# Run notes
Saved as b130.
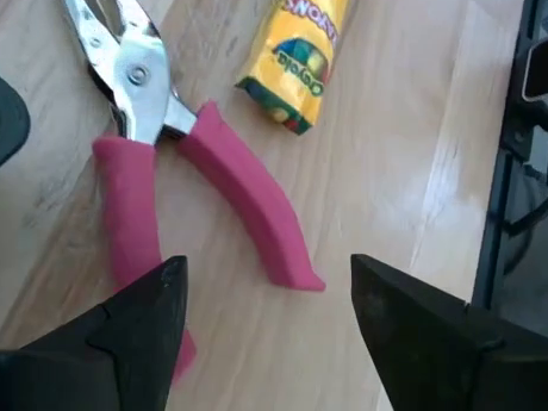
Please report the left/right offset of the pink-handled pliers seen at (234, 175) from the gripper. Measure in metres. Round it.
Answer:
It comes to 0.01 m to the left.
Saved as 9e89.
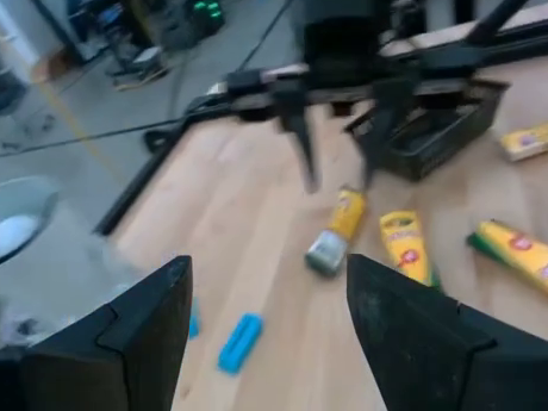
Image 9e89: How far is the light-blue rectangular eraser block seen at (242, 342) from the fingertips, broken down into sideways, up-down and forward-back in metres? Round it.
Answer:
0.00 m to the left, 0.19 m down and 0.19 m forward in the hand's frame.
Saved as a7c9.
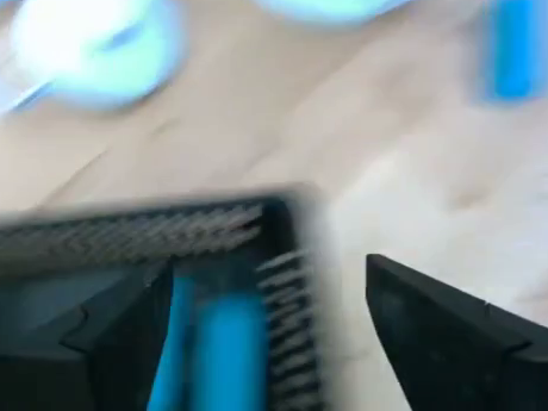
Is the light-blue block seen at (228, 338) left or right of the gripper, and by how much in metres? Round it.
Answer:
It's 0.01 m to the left.
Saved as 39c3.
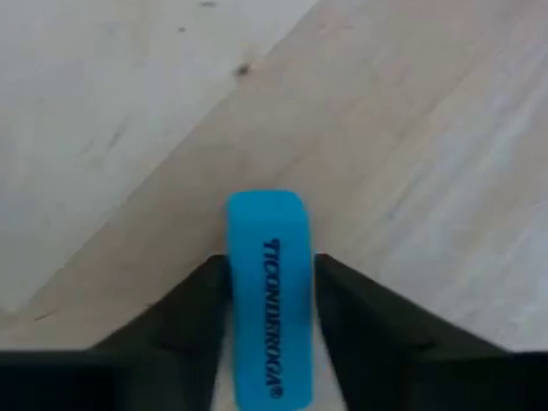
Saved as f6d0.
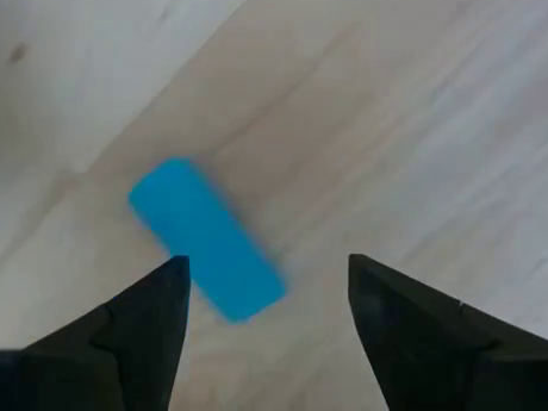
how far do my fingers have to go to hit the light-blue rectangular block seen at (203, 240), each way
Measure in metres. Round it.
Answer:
Travel 0.02 m to the left, 0.01 m up and 0.00 m forward.
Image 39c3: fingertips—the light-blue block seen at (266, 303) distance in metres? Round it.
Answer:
Around 0.02 m, I'd say.
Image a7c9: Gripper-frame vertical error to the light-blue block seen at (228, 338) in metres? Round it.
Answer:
0.05 m down relative to the gripper axis.
